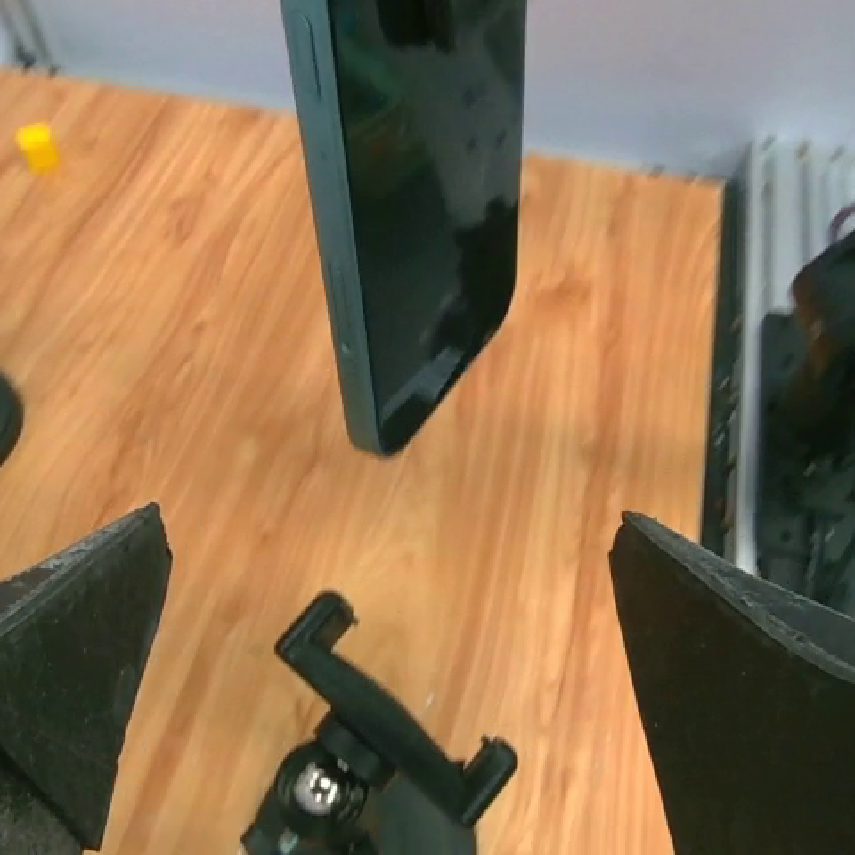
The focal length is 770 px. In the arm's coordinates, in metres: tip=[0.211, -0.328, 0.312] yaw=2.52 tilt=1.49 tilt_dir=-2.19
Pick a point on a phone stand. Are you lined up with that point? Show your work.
Phone stand: at (369, 793)
Where the gripper would land if lowered straight down: (419, 795)
Gap right in the picture ≈ -0.011 m
Gap up in the picture ≈ -0.031 m
Picture right, in the arm's axes = (cos(yaw), sin(yaw)) = (cos(2.52), sin(2.52)) = (-0.813, 0.582)
Picture up, in the arm's axes = (-sin(yaw), cos(yaw)) = (-0.582, -0.813)
Move = gap right × picture right + gap up × picture up = -0.011 × (-0.813, 0.582) + (-0.031) × (-0.582, -0.813) = (0.027, 0.019) m
Target = tip + move = (0.211, -0.328) + (0.027, 0.019) = (0.238, -0.309) m
Distance to move = √(0.027² + 0.019²) = 0.033 m
Lined up (within 0.02 m)? 0.033 ≥ 0.02, so no
